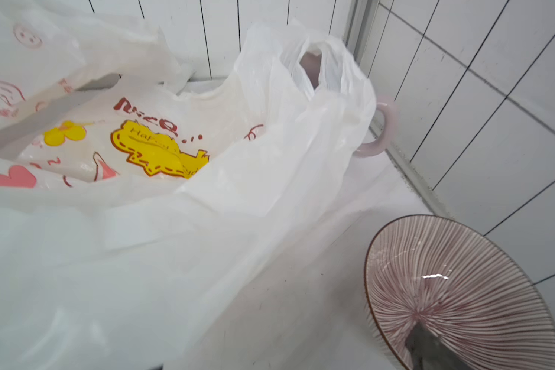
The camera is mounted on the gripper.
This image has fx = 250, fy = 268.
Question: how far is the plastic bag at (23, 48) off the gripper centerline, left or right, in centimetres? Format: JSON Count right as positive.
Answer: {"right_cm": -18.2}

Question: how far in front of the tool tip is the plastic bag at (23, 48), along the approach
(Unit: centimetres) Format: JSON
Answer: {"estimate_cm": 13.3}

